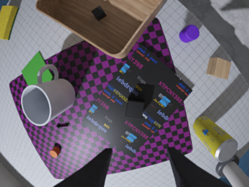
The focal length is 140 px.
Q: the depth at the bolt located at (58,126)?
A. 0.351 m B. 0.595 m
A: A
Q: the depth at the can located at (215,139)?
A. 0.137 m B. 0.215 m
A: B
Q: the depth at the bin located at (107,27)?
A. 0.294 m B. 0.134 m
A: A
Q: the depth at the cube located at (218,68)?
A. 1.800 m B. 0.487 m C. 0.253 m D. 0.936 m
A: C
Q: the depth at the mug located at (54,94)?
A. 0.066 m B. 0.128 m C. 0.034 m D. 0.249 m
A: D
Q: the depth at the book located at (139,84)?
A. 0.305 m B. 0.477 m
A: A
